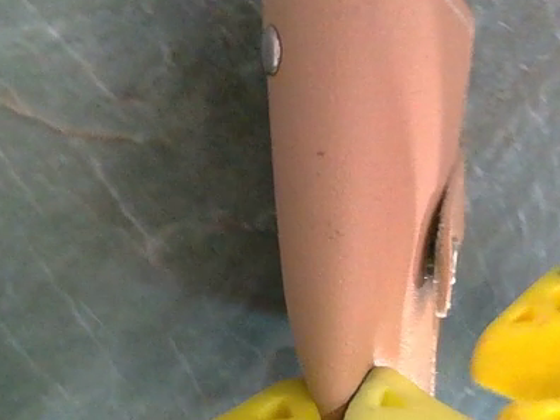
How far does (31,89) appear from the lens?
0.289ft

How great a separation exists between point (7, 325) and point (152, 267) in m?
0.03

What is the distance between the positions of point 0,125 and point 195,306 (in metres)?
0.05

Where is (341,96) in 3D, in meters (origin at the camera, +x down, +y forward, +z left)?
(-0.016, 0.076, -0.009)

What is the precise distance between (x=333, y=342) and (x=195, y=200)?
4.3 centimetres

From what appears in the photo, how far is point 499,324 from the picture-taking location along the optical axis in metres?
0.14

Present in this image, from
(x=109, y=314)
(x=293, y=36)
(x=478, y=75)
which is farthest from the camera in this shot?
(x=478, y=75)

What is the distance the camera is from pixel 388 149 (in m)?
0.08

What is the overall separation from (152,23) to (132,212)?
33 mm

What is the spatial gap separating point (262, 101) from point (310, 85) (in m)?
0.04

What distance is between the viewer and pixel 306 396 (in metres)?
0.08

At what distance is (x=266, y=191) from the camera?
12.0cm

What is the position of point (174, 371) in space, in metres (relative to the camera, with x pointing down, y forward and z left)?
(0.032, 0.115, 0.021)

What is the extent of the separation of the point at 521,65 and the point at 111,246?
0.458 ft

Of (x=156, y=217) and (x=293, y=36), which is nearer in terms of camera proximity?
(x=293, y=36)

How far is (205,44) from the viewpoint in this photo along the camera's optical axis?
0.10 meters

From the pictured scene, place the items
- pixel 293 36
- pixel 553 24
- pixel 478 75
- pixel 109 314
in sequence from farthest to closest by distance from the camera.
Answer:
pixel 553 24, pixel 478 75, pixel 109 314, pixel 293 36

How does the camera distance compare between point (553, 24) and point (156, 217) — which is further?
point (553, 24)

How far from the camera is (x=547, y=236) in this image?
20.8 centimetres

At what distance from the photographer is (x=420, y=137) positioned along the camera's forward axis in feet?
0.29

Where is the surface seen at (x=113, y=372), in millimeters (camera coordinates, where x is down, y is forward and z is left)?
(30, 106, 30)

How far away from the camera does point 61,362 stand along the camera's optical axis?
0.328 feet

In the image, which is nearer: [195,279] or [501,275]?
[195,279]
